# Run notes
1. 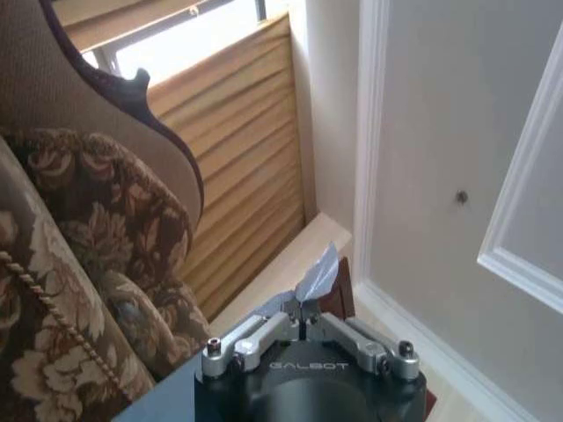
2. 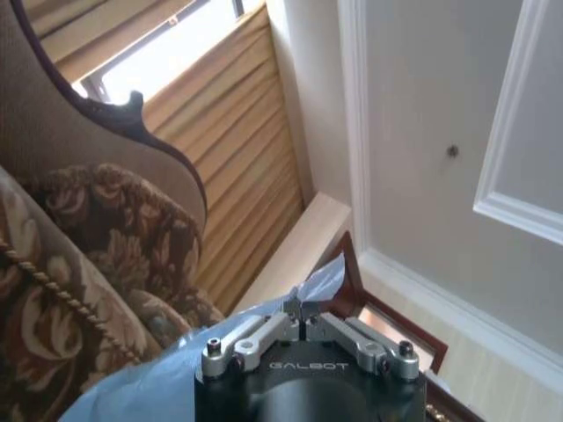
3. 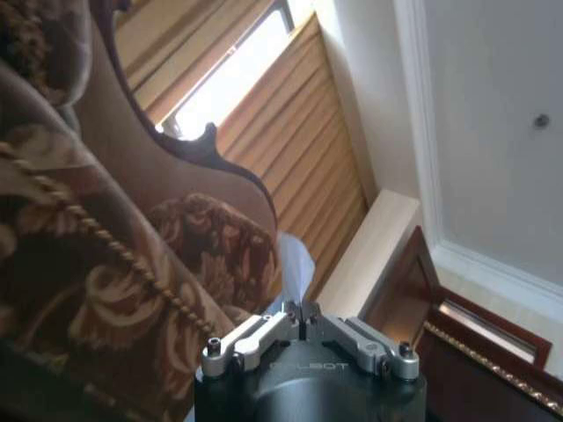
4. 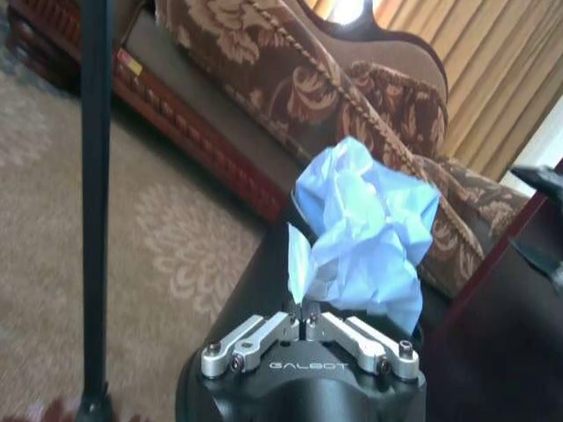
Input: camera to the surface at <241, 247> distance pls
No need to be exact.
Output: about 85cm
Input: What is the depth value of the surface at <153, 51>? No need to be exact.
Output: about 72cm
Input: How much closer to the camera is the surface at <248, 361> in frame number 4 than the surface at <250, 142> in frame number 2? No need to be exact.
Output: 274cm
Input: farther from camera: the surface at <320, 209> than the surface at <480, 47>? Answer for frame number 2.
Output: yep
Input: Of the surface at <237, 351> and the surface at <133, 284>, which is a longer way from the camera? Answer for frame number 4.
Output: the surface at <133, 284>
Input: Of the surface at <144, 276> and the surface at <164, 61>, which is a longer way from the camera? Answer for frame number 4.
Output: the surface at <164, 61>
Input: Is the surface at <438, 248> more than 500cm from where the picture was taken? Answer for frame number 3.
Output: nope
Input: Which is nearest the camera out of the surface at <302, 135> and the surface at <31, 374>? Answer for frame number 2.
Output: the surface at <31, 374>
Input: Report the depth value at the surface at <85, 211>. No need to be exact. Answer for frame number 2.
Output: about 104cm
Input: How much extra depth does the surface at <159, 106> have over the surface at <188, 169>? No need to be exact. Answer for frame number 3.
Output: about 33cm
